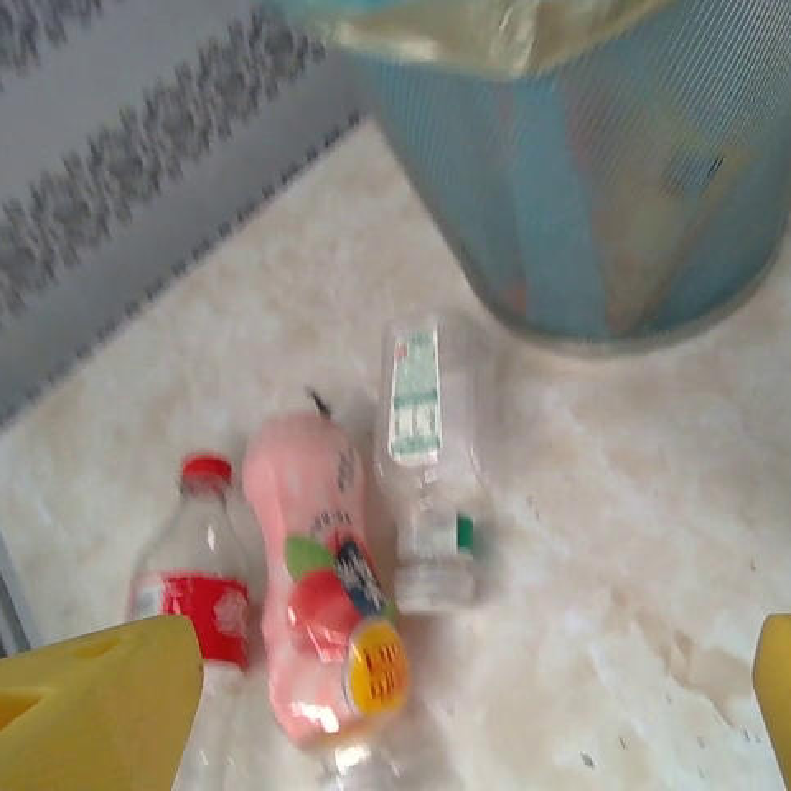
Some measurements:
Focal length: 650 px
For someone standing in front of the camera and facing it, is the red-labelled bottle at 201,577 to their right or left?
Answer: right
Turn this photo upside down. Is the gripper then to the left or right of the pink bottle at 317,595?
Answer: left
